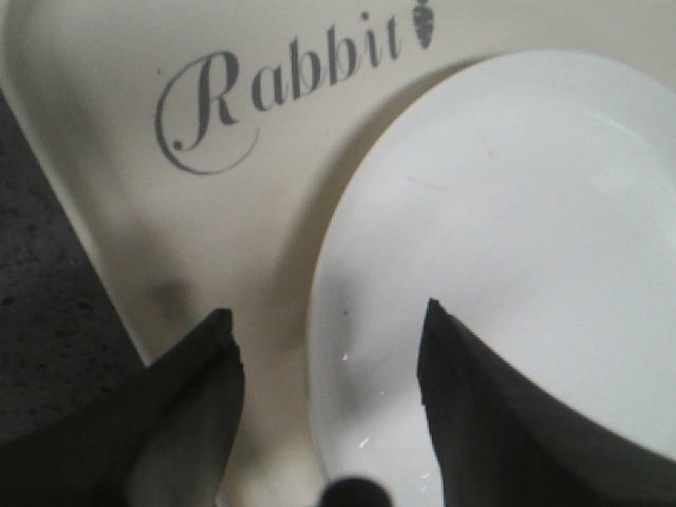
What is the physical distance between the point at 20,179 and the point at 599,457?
0.144 metres

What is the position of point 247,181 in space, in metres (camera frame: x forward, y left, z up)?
(0.153, 0.027, 0.014)

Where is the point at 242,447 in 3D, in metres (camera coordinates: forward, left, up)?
(0.146, 0.027, -0.061)

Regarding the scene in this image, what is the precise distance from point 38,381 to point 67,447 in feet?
0.272

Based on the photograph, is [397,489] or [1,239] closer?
[1,239]

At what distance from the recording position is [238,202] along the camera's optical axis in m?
0.151

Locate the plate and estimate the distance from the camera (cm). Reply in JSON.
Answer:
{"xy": [507, 211], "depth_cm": 17.6}

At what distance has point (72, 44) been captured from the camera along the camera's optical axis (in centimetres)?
14.1

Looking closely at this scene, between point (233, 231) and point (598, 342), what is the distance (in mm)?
132

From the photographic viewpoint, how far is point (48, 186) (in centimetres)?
14.0

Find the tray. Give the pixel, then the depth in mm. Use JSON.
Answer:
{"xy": [127, 211], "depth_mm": 143}

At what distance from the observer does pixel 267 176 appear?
15.4cm

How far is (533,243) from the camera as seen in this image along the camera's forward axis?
17.9 centimetres

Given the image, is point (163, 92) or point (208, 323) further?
point (163, 92)

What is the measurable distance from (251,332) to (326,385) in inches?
1.04

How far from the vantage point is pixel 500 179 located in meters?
0.176

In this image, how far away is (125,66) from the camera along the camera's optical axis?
146 millimetres

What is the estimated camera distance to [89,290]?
14.0cm
